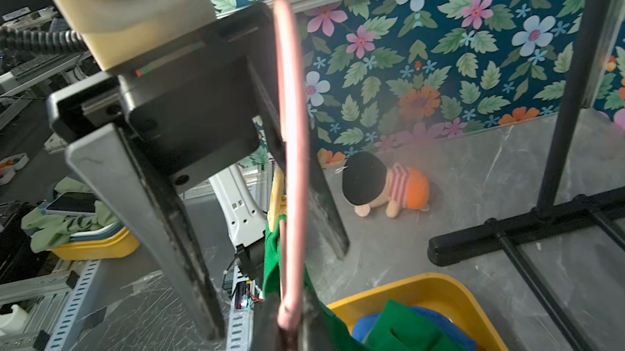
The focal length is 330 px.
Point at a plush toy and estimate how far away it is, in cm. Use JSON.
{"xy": [374, 186], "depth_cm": 67.2}
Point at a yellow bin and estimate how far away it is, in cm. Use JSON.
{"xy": [122, 244], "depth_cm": 75.1}
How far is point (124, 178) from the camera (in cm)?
12.6
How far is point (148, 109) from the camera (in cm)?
13.7
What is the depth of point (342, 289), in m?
0.595
